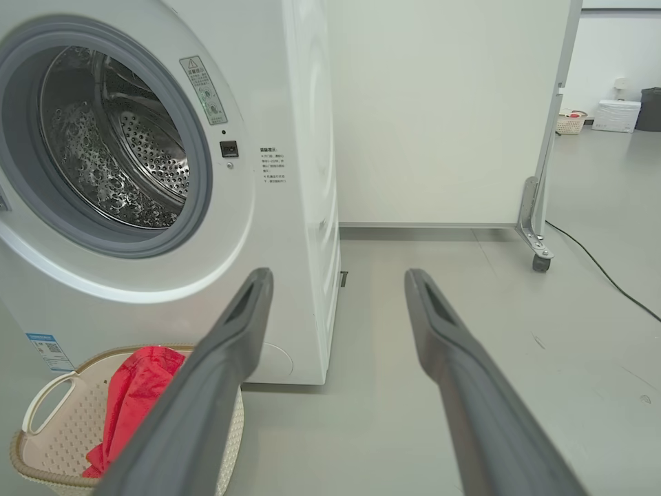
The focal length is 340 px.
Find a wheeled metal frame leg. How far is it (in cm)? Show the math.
Location: (529, 235)
Edge pixels: (524, 189), (540, 271)
Apparent size = √((540 - 524)² + (271 - 189)²) = 84 px
Physical size ≈ 26.1 cm
Distance from the camera = focal length · physical size / apparent size = 340 · 26.1 / 84 = 105.6 cm
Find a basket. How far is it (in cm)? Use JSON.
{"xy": [51, 446], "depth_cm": 47.3}
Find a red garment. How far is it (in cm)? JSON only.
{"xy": [143, 376], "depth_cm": 51.6}
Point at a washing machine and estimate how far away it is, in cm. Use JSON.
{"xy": [195, 138], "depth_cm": 44.0}
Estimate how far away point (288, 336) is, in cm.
58.5
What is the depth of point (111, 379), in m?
0.549
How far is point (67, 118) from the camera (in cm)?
60.3
